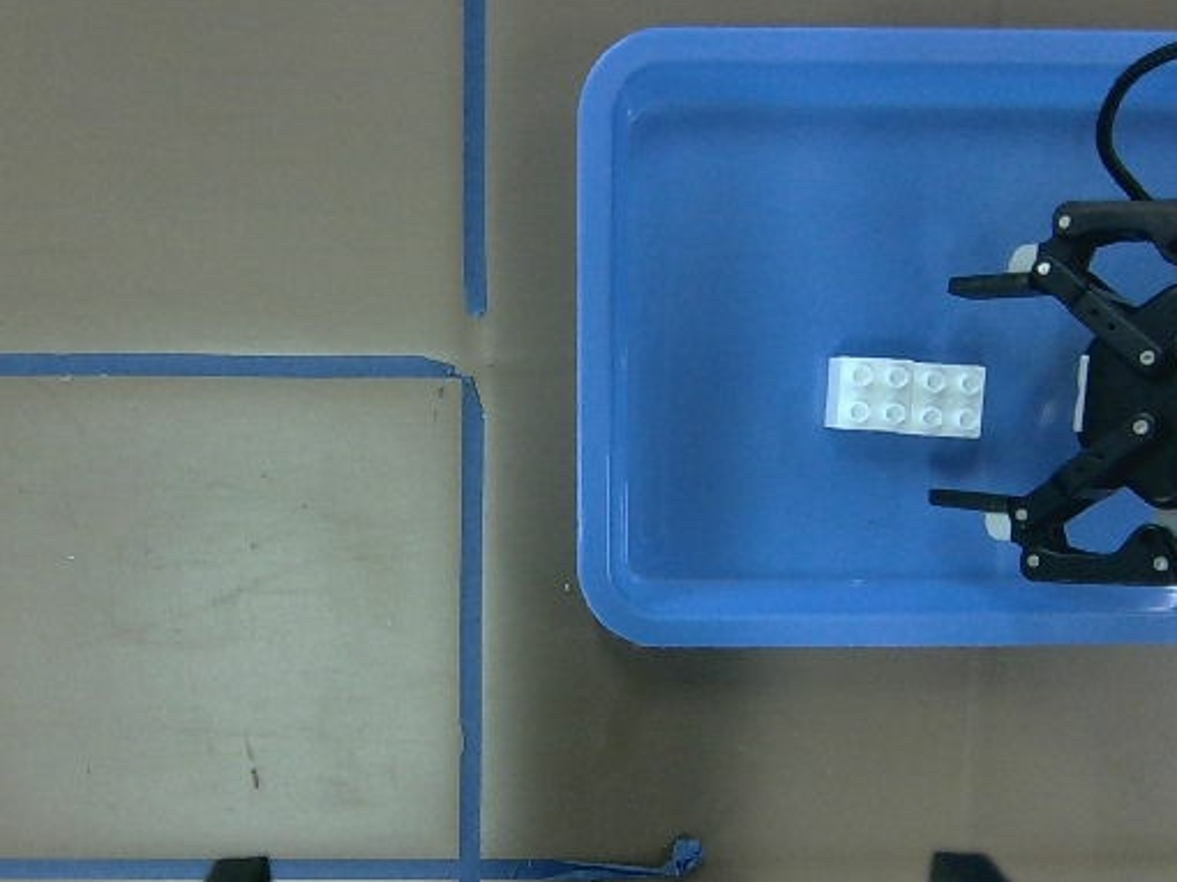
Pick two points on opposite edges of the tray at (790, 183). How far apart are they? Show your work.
True size ~ 26.3 cm
Edge pixels: (916, 31), (916, 643)
Apparent size = 643 - 31 = 612 px
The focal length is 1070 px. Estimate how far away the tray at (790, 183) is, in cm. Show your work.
Distance = focal length * true size / apparent size = 1070 * 26.3 / 612 = 46.0 cm
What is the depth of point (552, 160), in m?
0.486
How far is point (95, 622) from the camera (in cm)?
50.2
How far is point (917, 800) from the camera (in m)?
0.515
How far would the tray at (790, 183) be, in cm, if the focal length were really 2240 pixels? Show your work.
Distance = focal length * true size / apparent size = 2240 * 26.3 / 612 = 96.3 cm
